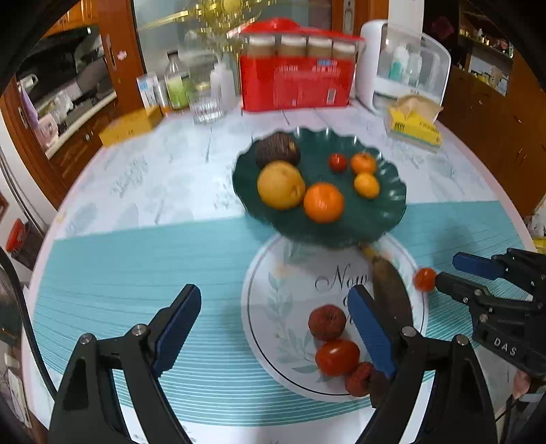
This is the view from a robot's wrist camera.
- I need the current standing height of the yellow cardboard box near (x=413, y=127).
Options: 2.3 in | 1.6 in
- 2.3 in
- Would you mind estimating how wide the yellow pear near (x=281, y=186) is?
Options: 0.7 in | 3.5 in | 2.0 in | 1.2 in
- 2.0 in
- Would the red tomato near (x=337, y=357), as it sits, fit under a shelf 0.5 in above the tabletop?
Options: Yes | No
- No
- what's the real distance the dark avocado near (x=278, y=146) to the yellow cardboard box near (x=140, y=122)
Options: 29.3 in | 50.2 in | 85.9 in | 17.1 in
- 17.1 in
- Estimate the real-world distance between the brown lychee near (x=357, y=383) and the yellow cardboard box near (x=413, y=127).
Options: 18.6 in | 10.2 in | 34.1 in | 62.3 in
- 18.6 in
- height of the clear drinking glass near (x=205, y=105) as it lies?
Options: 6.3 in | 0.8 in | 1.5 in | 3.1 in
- 3.1 in
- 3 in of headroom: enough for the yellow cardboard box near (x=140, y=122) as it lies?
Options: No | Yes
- Yes
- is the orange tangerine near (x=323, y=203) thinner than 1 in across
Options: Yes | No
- No
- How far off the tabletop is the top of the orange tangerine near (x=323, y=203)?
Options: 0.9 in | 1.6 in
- 1.6 in
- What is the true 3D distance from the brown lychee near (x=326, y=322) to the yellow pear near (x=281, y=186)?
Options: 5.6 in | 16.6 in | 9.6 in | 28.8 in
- 5.6 in
